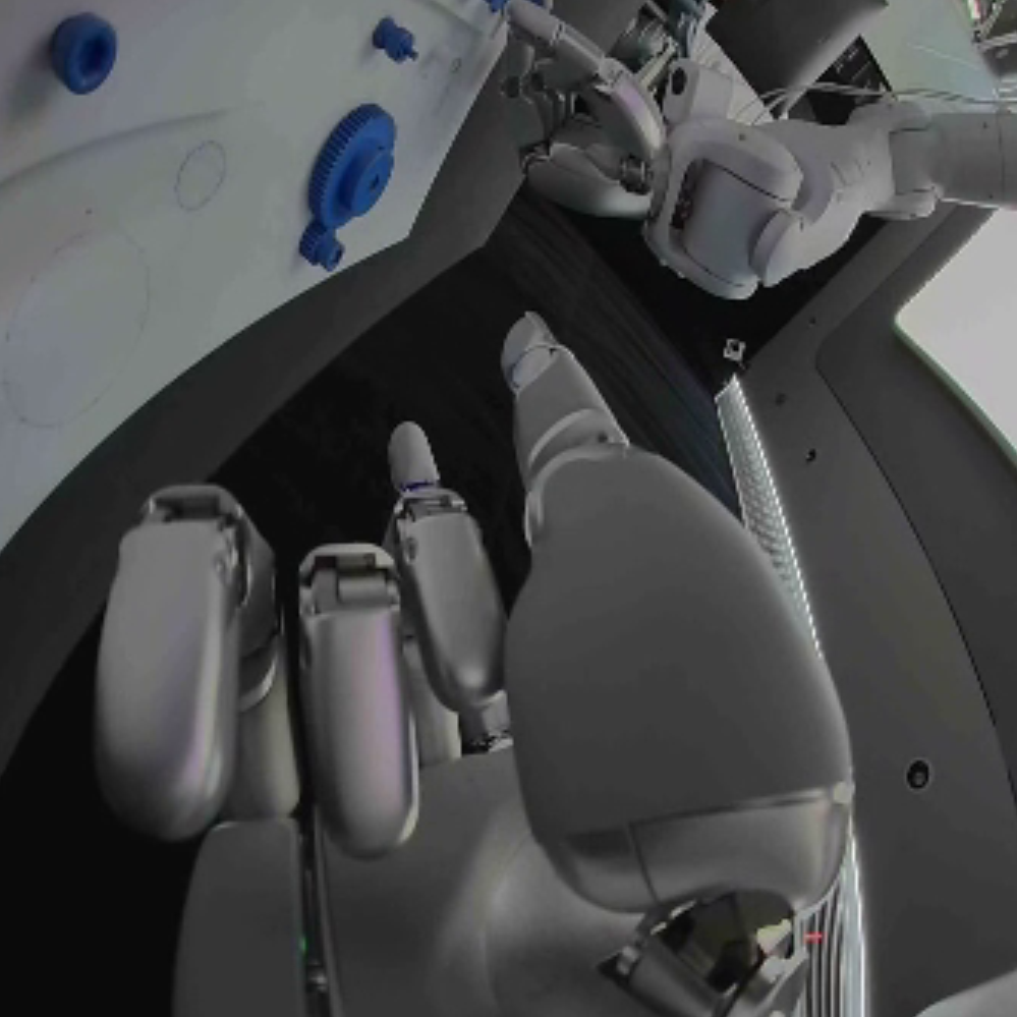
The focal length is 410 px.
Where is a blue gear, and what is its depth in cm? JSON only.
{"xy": [352, 172], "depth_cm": 17.3}
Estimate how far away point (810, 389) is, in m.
2.209
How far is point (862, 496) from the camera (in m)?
1.649
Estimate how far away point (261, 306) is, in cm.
19.7
